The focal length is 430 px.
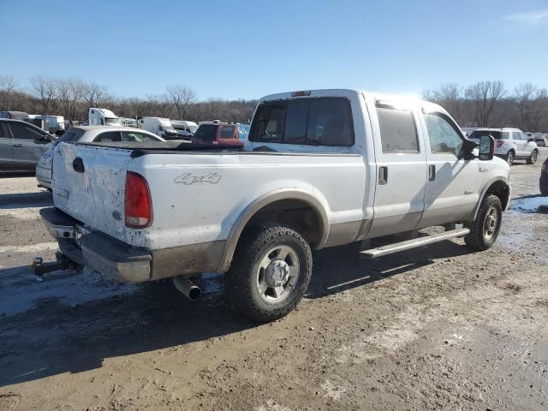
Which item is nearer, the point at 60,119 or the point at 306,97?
the point at 306,97

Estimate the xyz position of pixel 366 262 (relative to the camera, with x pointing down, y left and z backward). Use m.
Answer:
(0.76, -1.24, -5.79)

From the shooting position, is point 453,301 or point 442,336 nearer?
point 442,336

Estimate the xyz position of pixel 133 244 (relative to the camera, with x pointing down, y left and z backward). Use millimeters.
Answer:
(274, 991, -3057)

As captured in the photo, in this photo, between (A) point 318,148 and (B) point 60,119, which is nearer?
(A) point 318,148

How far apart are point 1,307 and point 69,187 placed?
1.31 m

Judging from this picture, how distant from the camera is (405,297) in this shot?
4.65 m

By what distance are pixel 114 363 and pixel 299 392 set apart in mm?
1369

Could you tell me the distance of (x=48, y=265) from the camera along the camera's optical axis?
13.0 feet

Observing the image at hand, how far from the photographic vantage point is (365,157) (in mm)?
4383

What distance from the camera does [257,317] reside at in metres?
3.75

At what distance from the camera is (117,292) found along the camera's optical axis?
4.47 meters

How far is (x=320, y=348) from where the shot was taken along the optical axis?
11.5 feet

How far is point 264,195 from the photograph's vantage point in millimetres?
3537

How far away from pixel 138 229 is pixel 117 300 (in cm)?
158

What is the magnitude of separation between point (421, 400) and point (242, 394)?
1.18 metres

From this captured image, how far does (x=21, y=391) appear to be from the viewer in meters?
2.80

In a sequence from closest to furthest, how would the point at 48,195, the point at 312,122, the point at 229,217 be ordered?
1. the point at 229,217
2. the point at 312,122
3. the point at 48,195

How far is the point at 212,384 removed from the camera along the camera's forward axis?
9.74ft

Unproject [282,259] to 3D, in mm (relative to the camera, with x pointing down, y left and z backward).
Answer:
(475, -72, -3861)

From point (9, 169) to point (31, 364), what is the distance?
11.6m

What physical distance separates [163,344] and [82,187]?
57.7 inches

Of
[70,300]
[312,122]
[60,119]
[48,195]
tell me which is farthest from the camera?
[60,119]
